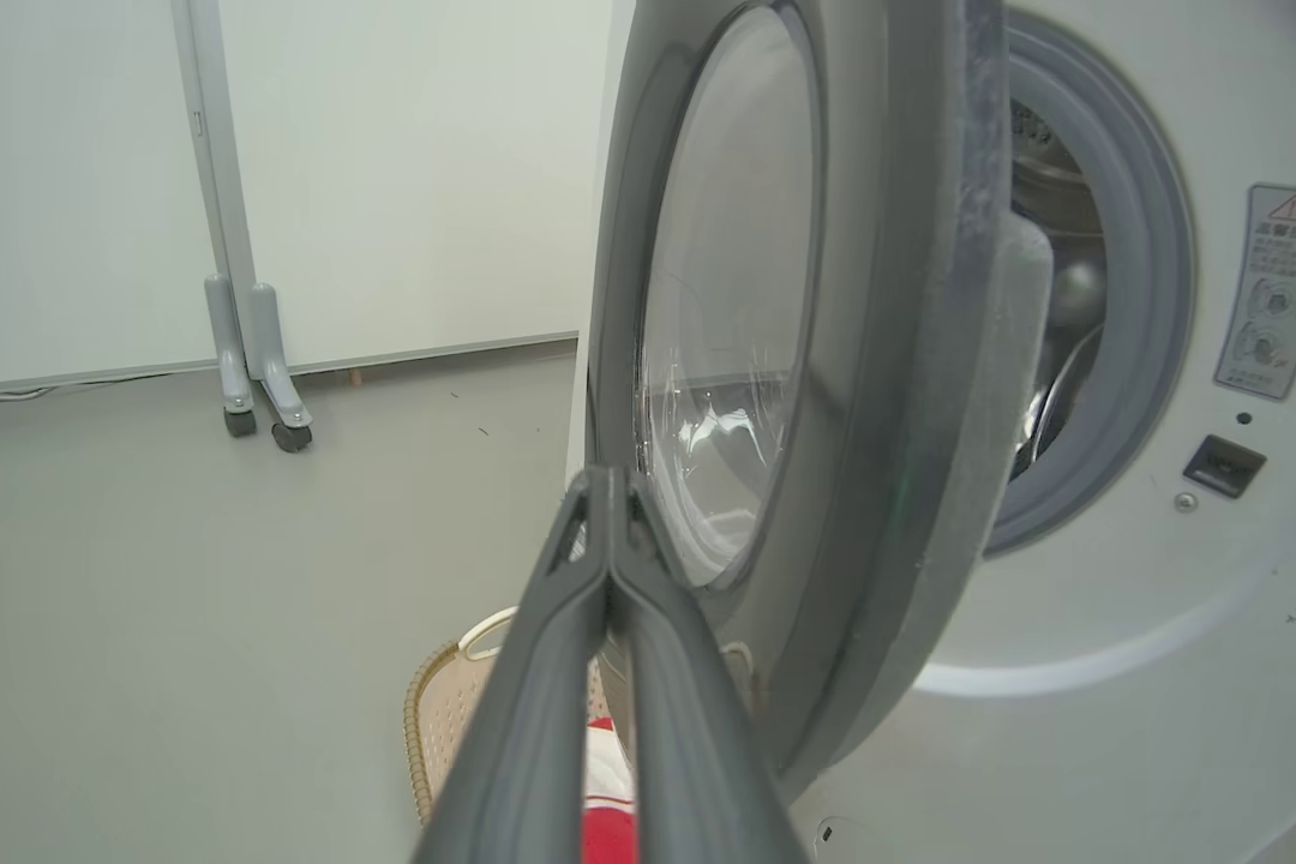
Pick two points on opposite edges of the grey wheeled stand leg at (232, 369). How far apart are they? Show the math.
True span ≈ 31.1 cm
Edges: (218, 274), (242, 436)
Apparent span = sqrt((242 - 218)^2 + (436 - 274)^2) = 164 px
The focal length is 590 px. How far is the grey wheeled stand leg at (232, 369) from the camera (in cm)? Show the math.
Distance from the camera = focal length * true span / apparent span = 590 * 31.1 / 164 = 111.9 cm
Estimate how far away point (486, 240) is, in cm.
126.3
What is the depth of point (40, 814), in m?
0.50
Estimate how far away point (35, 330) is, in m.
1.02
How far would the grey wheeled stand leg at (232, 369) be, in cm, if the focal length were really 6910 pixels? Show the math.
Distance from the camera = focal length * true span / apparent span = 6910 * 31.1 / 164 = 1310.4 cm
